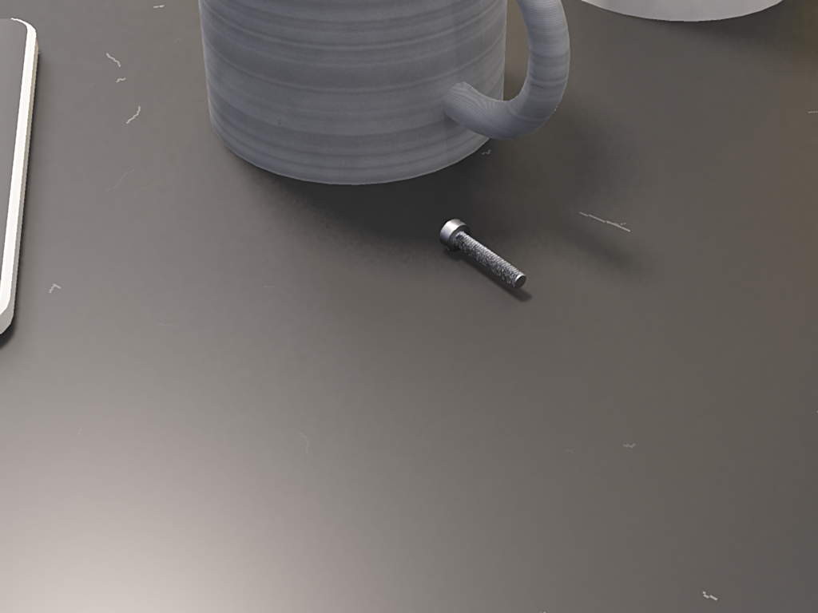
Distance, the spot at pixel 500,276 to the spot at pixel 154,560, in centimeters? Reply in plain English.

Best guess: 11.5 cm.

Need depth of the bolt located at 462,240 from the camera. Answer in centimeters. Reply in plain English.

Estimated at 37.4 cm.

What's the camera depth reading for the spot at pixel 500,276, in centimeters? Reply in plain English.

That's 36.6 cm.

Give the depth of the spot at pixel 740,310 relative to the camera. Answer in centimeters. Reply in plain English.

36.0 cm, roughly.

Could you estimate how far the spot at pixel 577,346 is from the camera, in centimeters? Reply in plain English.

Around 35.0 cm.

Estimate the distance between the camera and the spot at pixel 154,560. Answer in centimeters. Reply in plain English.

The spot at pixel 154,560 sits about 29.9 cm away.

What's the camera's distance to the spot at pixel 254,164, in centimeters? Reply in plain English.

It's 41.0 cm away.

